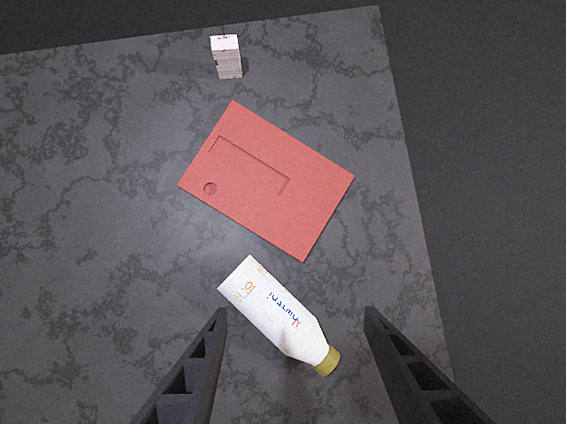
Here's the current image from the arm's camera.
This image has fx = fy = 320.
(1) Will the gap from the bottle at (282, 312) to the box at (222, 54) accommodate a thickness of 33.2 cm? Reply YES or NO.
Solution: NO
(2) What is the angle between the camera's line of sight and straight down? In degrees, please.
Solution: 5
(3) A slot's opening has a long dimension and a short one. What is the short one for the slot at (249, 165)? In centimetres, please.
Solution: 2.3
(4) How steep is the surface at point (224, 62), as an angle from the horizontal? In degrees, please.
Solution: 90
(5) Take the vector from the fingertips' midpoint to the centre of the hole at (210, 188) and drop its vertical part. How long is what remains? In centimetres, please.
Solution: 11.3
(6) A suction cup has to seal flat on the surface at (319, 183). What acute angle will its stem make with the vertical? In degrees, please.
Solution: 0
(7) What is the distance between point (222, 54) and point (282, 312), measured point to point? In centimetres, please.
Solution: 26.3
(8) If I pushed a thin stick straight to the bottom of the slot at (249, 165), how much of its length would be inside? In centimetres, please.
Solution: 0.4
